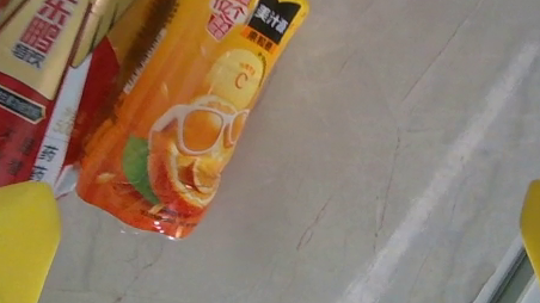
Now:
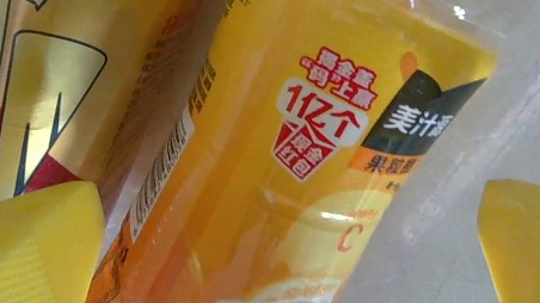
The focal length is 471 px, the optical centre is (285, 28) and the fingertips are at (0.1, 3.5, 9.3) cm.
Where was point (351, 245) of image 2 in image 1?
[242, 86]
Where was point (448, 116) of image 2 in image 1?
[285, 21]
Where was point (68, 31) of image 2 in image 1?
out of view
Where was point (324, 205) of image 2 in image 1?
[228, 55]
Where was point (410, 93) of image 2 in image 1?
out of view
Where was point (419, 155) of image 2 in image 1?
[274, 42]
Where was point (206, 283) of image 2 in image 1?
[169, 97]
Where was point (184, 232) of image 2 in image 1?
[161, 73]
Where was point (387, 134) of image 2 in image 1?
[256, 20]
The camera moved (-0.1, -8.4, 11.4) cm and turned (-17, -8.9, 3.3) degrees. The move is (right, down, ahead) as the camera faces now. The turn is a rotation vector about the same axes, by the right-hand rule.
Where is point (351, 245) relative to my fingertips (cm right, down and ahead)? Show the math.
Match in image 1: (242, 86)
Lens distortion: small
Corrected for the turn = (242, 86) rotated by (17, 8.9, -3.3) degrees = (315, -55)
Disparity in y = -55 − 245 = -300 px
Pixels from centre = -55 − 28 = -83 px
Depth = (focal length × move down − pixels from centre × move ahead) ÷ disparity = (471 × (-8.4) − (-83) × 11.4) ÷ (-300) = (-3956.4 − (-946.2)) ÷ (-300) = -3010.2 ÷ (-300) = 10.0 cm
Right of the camera = (x − centre x) × depth ÷ focal length = (351 − 285) × 10.0 ÷ 471 = 1.4 cm
Down from the camera = (y − centre y) × depth ÷ focal length = (245 − 28) × 10.0 ÷ 471 = 4.6 cm
From the fingertips = (right, down, depth) − fingertips = (1.4, 4.6, 10.0) − (0.1, 3.5, 9.3) = (1.3, 1.1, 0.7) cm
Between the fingers? maybe
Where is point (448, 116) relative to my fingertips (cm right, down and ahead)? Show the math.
Match in image 1: (285, 21)
Lens distortion: small
Corrected for the turn = (285, 21) rotated by (17, 8.9, -3.3) degrees = (356, -127)
Disparity in y = -127 − 116 = -243 px
Pixels from centre = -127 − 28 = -155 px
Depth = (focal length × move down − pixels from centre × move ahead) ÷ disparity = (471 × (-8.4) − (-155) × 11.4) ÷ (-243) = (-3956.4 − (-1767)) ÷ (-243) = -2189.4 ÷ (-243) = 9.0 cm
Right of the camera = (x − centre x) × depth ÷ focal length = (448 − 285) × 9.0 ÷ 471 = 3.1 cm
Down from the camera = (y − centre y) × depth ÷ focal length = (116 − 28) × 9.0 ÷ 471 = 1.7 cm
From the fingertips = (right, down, depth) − fingertips = (3.1, 1.7, 9.0) − (0.1, 3.5, 9.3) = (3.0, -1.8, -0.3) cm
Between the fingers? maybe
